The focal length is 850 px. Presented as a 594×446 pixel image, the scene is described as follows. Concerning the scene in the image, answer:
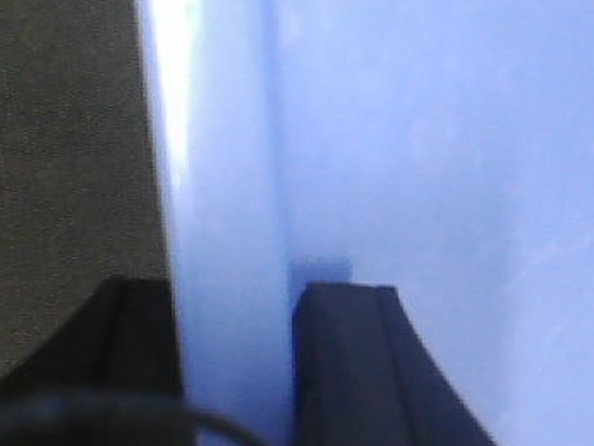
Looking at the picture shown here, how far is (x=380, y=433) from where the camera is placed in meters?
0.083

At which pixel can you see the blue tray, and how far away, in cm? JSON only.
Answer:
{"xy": [526, 129], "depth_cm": 15.0}

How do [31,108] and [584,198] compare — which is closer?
[584,198]

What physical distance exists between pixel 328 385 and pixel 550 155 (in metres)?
0.079

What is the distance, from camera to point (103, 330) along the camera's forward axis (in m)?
0.097

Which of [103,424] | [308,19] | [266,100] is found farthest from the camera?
[308,19]

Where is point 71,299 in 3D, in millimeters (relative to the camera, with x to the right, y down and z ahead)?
(-80, 27, 297)

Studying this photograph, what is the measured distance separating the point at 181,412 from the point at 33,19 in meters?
0.221

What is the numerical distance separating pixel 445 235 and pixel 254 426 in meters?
0.068

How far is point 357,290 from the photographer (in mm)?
112

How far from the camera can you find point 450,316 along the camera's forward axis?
0.529ft

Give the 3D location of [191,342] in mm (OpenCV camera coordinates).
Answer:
(-12, 13, 97)

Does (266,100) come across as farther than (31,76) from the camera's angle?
No

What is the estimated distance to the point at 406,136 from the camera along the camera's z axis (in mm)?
147

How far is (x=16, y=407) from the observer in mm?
80

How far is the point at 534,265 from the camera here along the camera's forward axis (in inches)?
6.29

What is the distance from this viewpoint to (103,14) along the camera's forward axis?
27.9 centimetres

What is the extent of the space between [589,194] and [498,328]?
30 millimetres
